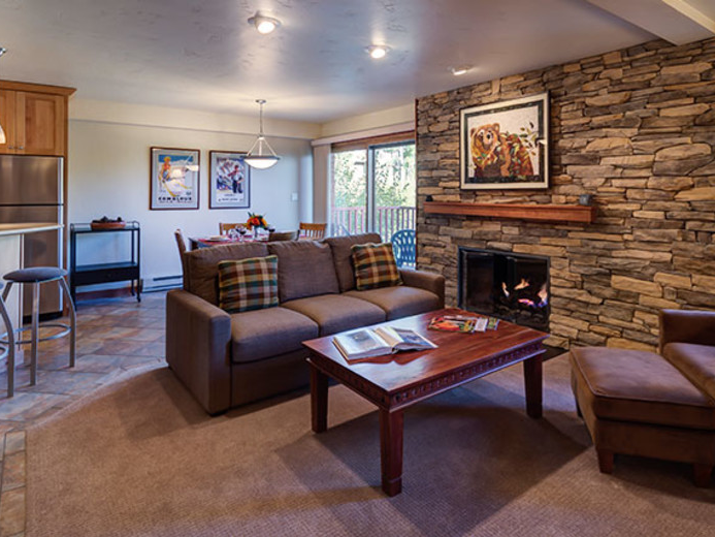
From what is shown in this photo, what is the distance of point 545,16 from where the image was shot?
2919 millimetres

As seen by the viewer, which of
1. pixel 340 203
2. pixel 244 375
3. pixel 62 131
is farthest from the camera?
pixel 340 203

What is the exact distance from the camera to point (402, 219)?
6.59 metres

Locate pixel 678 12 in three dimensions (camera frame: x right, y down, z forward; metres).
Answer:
(1.88, -1.50, 2.63)

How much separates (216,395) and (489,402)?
1655 mm

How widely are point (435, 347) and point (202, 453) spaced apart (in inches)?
51.0

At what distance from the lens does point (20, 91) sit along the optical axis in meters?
4.71

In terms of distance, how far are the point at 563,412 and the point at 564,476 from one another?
69cm

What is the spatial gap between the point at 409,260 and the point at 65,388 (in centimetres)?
454

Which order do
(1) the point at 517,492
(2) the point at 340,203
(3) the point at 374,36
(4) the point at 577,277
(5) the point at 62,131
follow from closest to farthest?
(1) the point at 517,492 < (3) the point at 374,36 < (4) the point at 577,277 < (5) the point at 62,131 < (2) the point at 340,203

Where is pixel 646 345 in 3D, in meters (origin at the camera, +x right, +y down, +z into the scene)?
(2.24, 0.60, 3.48)

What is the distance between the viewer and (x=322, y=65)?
13.4 feet

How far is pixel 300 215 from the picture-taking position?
7.76 metres

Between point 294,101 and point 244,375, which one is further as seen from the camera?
point 294,101

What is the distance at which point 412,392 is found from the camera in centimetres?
200

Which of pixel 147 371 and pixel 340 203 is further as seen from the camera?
pixel 340 203

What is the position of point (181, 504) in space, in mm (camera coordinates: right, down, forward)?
(-724, 969, 1891)

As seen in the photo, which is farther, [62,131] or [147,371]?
[62,131]

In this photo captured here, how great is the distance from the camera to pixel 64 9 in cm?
291

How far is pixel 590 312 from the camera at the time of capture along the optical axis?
3.84 m

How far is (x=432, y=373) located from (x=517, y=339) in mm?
726

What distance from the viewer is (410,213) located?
6507 millimetres

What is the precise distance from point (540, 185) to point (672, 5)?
5.71ft
